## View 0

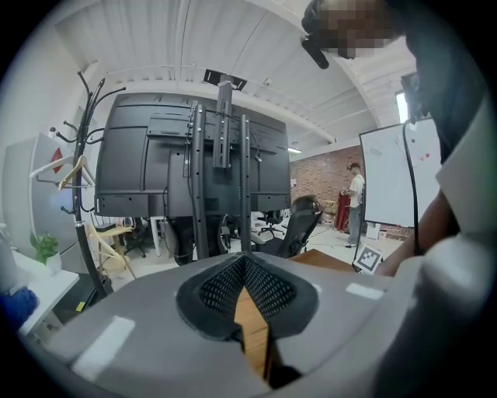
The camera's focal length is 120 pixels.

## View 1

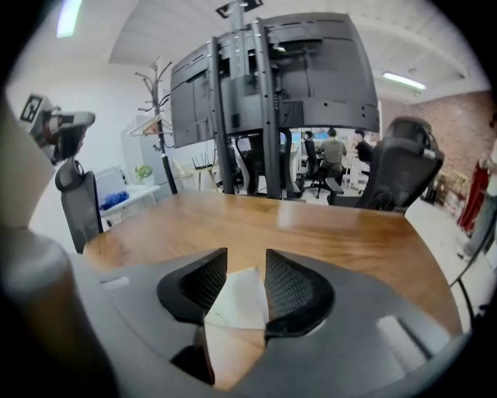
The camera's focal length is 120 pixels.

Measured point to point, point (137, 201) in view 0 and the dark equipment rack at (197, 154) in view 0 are 0.33m apart.
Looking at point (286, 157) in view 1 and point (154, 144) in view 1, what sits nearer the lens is point (286, 157) in view 1.
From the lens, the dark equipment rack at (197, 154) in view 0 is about 0.41m away.
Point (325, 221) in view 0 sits 3.69m from the camera.
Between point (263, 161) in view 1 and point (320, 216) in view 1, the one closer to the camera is point (320, 216) in view 1.
